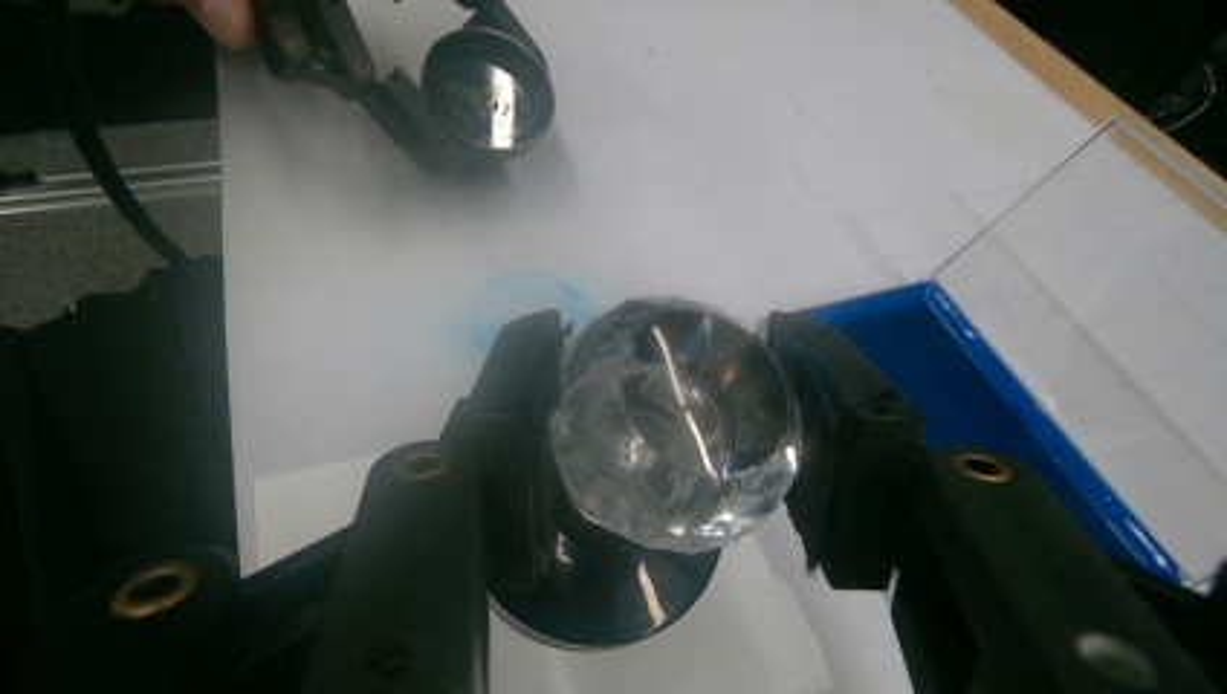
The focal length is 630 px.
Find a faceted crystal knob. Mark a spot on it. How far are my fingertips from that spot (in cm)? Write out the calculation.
Where the fingertips would meet: at (661, 383), depth ~ 11.2 cm
Faceted crystal knob: at (675, 426), depth ~ 8.7 cm
Forward = object depth - fingertip depth = 8.7 - 11.2 = -2.5 cm
Right of the fingertips ~ 0.0 cm
Down from the fingertips ~ 0.4 cm
Straight-line distance = sqrt(forward**2 + right**2 + down**2) = sqrt((-2.5)**2 + 0.0**2 + 0.4**2) = 2.5 cm
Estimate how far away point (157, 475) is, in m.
0.249
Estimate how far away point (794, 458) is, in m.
0.085
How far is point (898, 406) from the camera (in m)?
0.077
